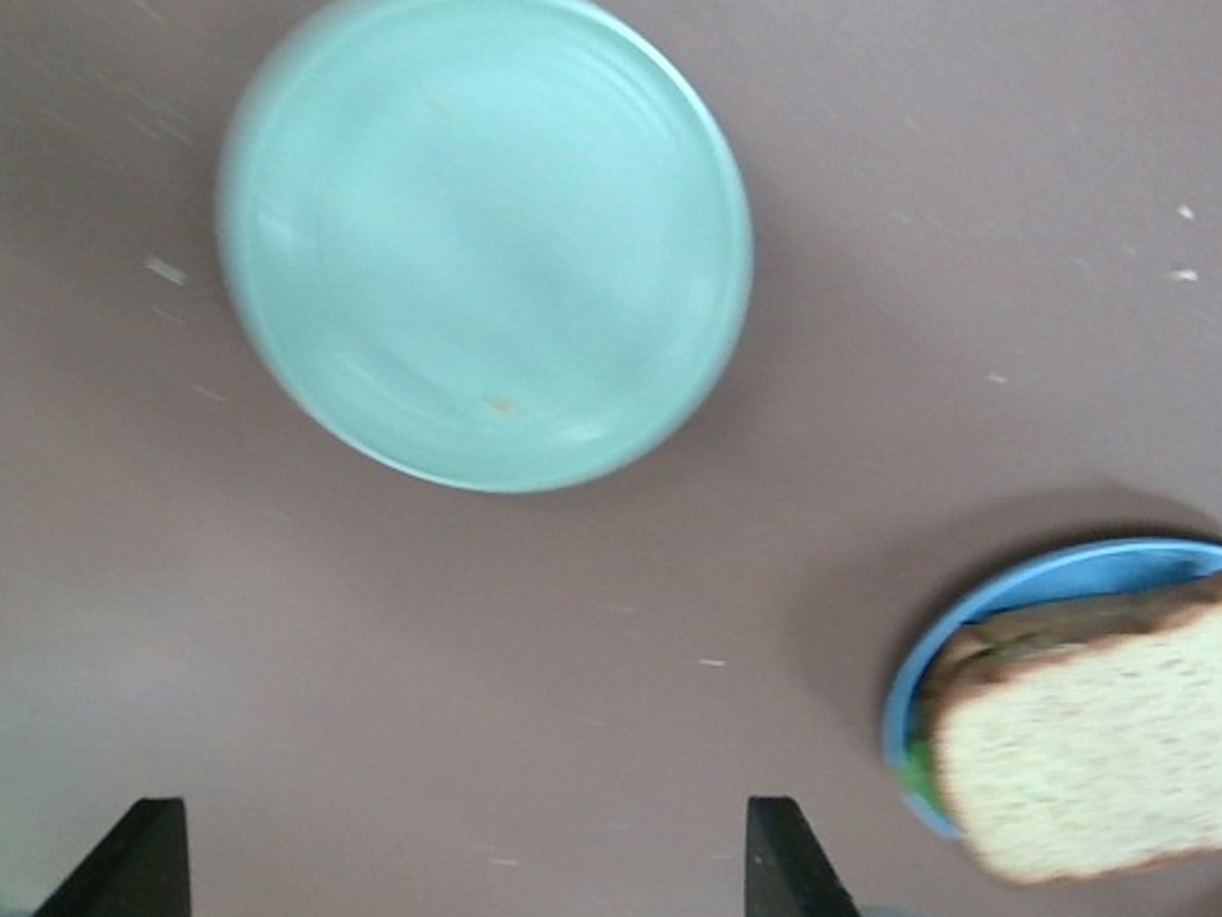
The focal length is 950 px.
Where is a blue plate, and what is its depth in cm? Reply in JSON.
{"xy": [486, 215], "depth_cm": 37.5}
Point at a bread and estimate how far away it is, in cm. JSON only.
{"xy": [1115, 730], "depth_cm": 42.7}
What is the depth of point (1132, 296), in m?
0.365
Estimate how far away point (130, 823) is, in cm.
13.9
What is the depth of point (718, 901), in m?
0.555
